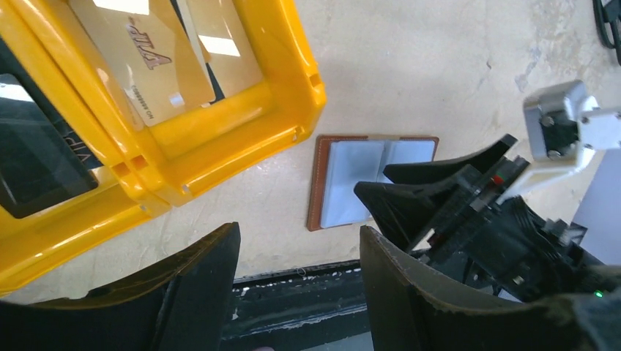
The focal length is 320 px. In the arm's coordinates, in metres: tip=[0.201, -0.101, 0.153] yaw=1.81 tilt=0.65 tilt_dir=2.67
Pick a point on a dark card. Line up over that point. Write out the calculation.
Dark card: pixel (37, 176)
Spot straight below the gripper: (242, 166)
Error right in the picture: about -0.128 m
Error up in the picture: about 0.002 m
Picture right, in the arm's axes = (cos(yaw), sin(yaw)) = (cos(1.81), sin(1.81)) = (-0.237, 0.972)
Picture up, in the arm's axes = (-sin(yaw), cos(yaw)) = (-0.972, -0.237)
Move = error right * picture right + error up * picture up = -0.128 * (-0.237, 0.972) + 0.002 * (-0.972, -0.237) = (0.028, -0.125) m
New position = tip + move = (0.201, -0.101) + (0.028, -0.125) = (0.229, -0.226) m
Length of the move = sqrt(0.028^2 + (-0.125)^2) = 0.128 m
Lined up before moving (within 0.02 m)? 0.128 >= 0.02, so no
